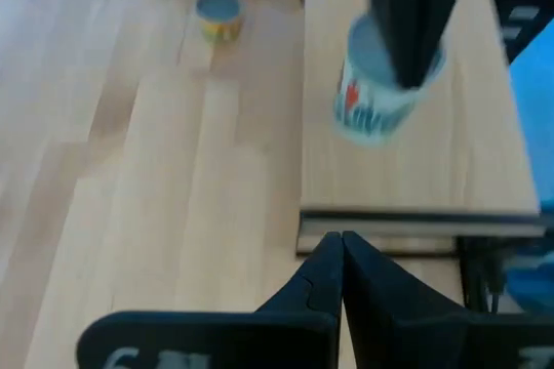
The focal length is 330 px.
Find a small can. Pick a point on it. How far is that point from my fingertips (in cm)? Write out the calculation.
Where the fingertips would meet: at (337, 246), depth ~ 11.0 cm
Small can: at (220, 16), depth ~ 46.7 cm
Ahead = object depth - fingertip depth = 46.7 - 11.0 = 35.7 cm
Right of the fingertips ~ -13.3 cm
Down from the fingertips ~ -26.1 cm
Total distance = sqrt(ahead**2 + right**2 + down**2) = sqrt(35.7**2 + (-13.3)**2 + (-26.1)**2) = 46.2 cm
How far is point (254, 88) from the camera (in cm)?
46.8
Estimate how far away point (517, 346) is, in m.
0.035
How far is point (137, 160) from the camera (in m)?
0.421
